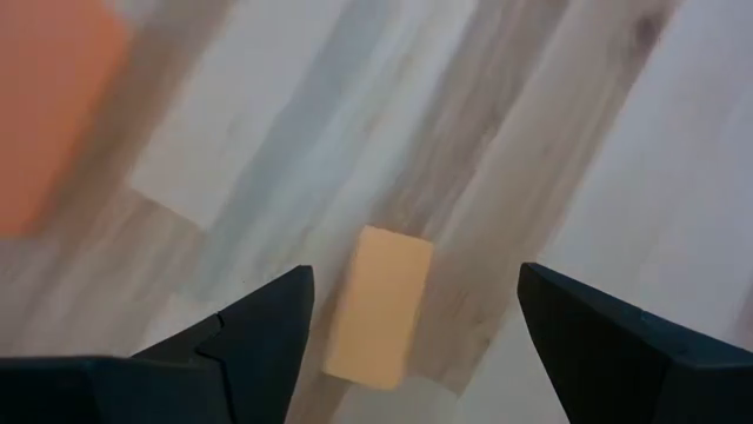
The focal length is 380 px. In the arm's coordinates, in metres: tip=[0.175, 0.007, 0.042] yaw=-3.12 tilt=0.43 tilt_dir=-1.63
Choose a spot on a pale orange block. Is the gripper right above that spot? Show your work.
Pale orange block: at (379, 307)
Spot straight below the gripper: (400, 271)
Offset right in the image ≈ -0.009 m
Offset up in the image ≈ -0.015 m
Image right, in the arm's axes = (cos(yaw), sin(yaw)) = (cos(-3.12), sin(-3.12)) = (-1.000, -0.022)
Image up, in the arm's axes = (-sin(yaw), cos(yaw)) = (0.022, -1.000)
Move = offset right × image right + offset up × image up = -0.009 × (-1.000, -0.022) + (-0.015) × (0.022, -1.000) = (0.009, 0.015) m
Goal = tip + move = (0.175, 0.007) + (0.009, 0.015) = (0.184, 0.022) m
Distance to move = √(0.009² + 0.015²) = 0.017 m
Lined up (within 0.02 m)? 0.017 < 0.02, so yes
